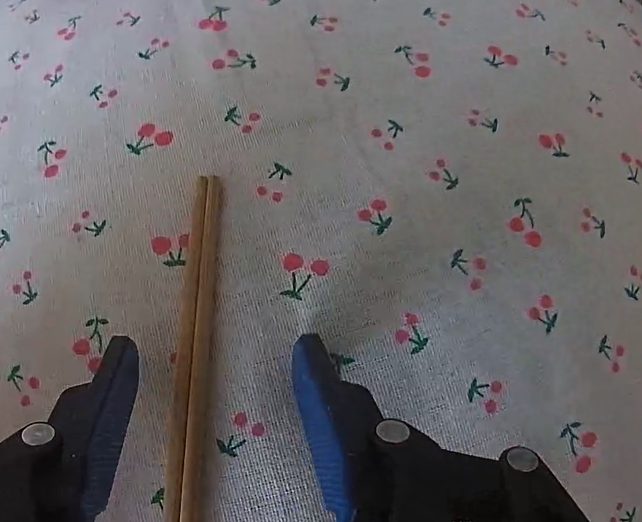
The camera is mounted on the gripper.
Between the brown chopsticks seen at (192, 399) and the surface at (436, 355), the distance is 0.072 m.
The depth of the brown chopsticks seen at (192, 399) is 0.120 m.
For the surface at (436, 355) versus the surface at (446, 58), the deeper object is the surface at (446, 58).
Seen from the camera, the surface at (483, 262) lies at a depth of 0.141 m.
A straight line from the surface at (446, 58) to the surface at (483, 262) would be 0.087 m long.
